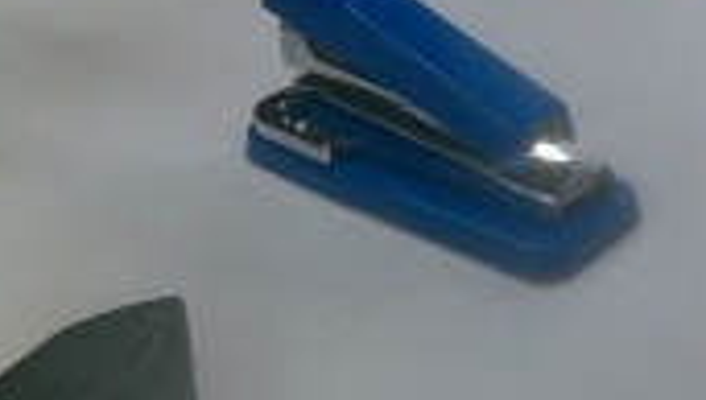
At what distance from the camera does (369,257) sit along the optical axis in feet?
0.86

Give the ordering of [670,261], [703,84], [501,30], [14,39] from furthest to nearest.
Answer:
1. [14,39]
2. [501,30]
3. [703,84]
4. [670,261]

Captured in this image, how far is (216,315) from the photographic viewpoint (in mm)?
247

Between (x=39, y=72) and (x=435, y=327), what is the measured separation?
0.24m

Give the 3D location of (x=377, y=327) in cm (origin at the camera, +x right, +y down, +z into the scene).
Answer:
(0.7, 3.3, 23.3)

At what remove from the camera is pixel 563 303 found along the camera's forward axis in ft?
0.76

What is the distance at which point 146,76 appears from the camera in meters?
0.39

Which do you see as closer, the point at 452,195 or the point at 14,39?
the point at 452,195

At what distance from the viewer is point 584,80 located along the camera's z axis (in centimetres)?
34.5

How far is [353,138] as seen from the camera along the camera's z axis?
293mm

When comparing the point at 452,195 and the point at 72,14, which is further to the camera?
the point at 72,14

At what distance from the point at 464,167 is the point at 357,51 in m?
0.05

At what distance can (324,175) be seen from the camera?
11.28 inches

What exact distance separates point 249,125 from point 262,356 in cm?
10.9

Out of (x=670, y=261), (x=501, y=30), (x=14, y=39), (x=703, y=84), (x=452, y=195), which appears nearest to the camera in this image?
(x=670, y=261)

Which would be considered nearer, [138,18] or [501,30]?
[501,30]

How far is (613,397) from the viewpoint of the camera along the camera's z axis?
0.20 m

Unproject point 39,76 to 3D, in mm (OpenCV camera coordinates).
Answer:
(-124, -49, 402)

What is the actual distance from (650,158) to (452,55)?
0.08 metres

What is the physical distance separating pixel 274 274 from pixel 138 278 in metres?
0.04

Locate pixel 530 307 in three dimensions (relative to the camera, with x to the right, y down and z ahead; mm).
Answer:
(47, 28, 231)

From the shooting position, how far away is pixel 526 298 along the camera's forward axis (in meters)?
0.23

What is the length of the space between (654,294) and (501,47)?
179 millimetres
